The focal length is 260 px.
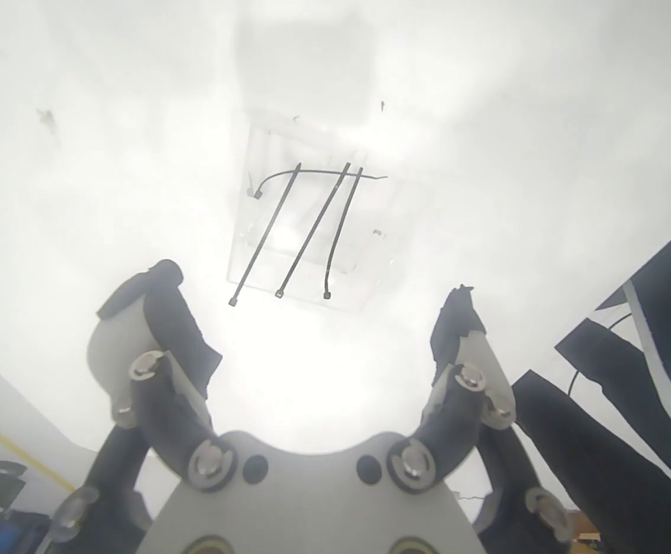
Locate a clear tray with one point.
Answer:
[271,148]

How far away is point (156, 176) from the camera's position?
0.544ft

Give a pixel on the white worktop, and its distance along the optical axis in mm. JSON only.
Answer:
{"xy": [130, 148], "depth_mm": 155}

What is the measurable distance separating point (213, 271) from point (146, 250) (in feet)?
0.17

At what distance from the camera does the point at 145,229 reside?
0.19 metres

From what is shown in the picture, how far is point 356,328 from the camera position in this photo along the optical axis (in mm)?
257

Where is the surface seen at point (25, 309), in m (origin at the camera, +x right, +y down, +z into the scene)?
(-0.295, 0.031, 0.229)

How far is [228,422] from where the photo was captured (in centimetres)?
36.8

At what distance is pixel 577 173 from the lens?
0.17 m

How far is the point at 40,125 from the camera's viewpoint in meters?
0.14

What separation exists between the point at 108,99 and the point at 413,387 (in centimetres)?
36.8

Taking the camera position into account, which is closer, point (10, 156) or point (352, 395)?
point (10, 156)

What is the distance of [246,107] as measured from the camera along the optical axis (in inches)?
5.76

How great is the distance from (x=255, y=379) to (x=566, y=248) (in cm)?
31.8

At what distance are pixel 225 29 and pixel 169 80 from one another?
0.131ft

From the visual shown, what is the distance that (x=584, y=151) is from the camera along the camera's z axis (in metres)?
0.17

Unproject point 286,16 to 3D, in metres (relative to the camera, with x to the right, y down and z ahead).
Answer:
(-0.024, -0.123, 0.126)

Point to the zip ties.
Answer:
(311,232)

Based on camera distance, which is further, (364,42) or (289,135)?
(289,135)

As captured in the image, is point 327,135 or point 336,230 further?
point 336,230
